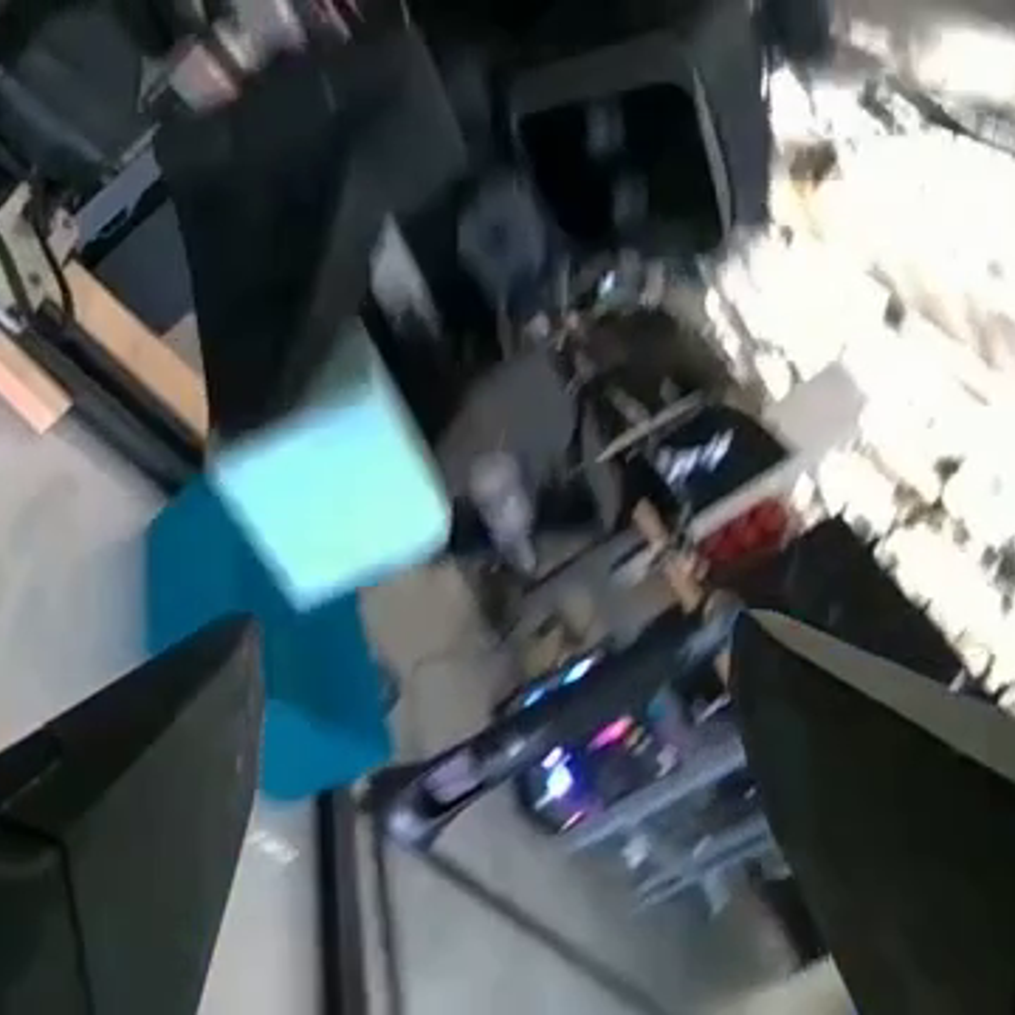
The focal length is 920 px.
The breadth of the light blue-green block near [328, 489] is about 33 millimeters.
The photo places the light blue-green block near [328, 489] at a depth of 145 millimeters.
